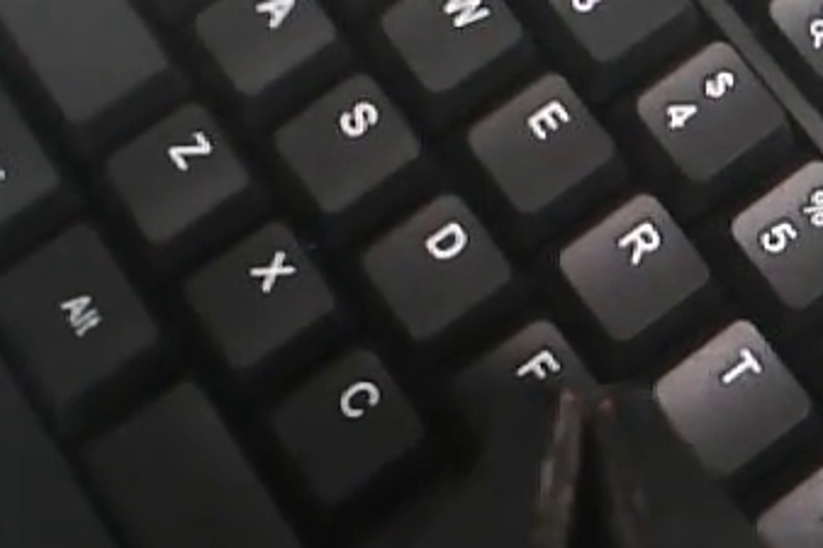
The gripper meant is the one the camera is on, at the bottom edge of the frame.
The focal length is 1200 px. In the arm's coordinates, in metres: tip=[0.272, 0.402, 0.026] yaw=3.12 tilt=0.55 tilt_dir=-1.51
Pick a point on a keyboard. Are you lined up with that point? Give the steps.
Keyboard: pixel (412, 47)
Where the gripper would land: (583, 522)
Error right in the picture ≈ -0.022 m
Error up in the picture ≈ 0.057 m
Picture right, in the arm's axes = (cos(yaw), sin(yaw)) = (cos(3.12), sin(3.12)) = (-1.000, 0.022)
Picture up, in the arm's axes = (-sin(yaw), cos(yaw)) = (-0.022, -1.000)
Move = error right · picture right + error up · picture up = -0.022 · (-1.000, 0.022) + 0.057 · (-0.022, -1.000) = (0.021, -0.057) m
Target = tip + move = (0.272, 0.402) + (0.021, -0.057) = (0.293, 0.345) m
Length of the move = √(0.021² + (-0.057)²) = 0.061 m
Lined up (within 0.02 m)? 0.061 ≥ 0.02, so no
